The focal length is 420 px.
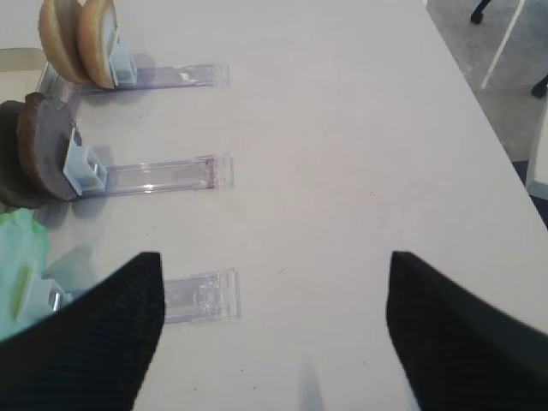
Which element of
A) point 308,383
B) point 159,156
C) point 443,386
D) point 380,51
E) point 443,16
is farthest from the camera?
point 443,16

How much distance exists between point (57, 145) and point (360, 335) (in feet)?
0.835

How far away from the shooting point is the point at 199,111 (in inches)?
16.44

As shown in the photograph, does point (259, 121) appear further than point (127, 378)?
Yes

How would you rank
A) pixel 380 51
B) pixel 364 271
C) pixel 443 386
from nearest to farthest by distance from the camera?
pixel 443 386 → pixel 364 271 → pixel 380 51

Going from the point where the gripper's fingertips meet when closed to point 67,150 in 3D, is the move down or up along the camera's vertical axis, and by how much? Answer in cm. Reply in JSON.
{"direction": "up", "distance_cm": 5.7}

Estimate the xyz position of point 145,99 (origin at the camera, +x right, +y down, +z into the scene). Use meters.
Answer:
(-0.132, -0.094, 0.423)

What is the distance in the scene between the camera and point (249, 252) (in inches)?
12.73

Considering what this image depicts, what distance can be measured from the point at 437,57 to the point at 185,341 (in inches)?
16.11

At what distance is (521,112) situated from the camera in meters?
1.531

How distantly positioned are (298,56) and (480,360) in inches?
17.56

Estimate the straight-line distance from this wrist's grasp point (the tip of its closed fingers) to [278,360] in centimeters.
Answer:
17.7

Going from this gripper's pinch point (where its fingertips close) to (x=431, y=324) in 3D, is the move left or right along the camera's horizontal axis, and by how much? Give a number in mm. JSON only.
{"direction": "right", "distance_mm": 35}

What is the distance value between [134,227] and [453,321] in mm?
289

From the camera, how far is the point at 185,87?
0.439m

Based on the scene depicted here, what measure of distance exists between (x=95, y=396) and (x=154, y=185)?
29.3cm

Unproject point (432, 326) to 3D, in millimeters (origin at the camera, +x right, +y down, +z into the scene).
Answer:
(35, 30, 94)

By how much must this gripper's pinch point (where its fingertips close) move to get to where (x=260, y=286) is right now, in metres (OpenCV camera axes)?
(-0.011, 0.044, 0.184)

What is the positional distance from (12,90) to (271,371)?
36.8cm

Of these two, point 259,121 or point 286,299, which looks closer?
point 286,299

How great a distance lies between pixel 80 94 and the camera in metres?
0.419

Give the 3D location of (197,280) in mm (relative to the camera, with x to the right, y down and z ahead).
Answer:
(-58, 65, 308)

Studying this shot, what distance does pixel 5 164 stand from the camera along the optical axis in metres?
0.279

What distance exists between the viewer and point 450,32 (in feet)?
5.968

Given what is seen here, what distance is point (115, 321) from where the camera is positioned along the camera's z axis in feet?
0.288

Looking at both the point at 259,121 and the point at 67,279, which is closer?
the point at 67,279

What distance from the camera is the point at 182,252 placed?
322 mm
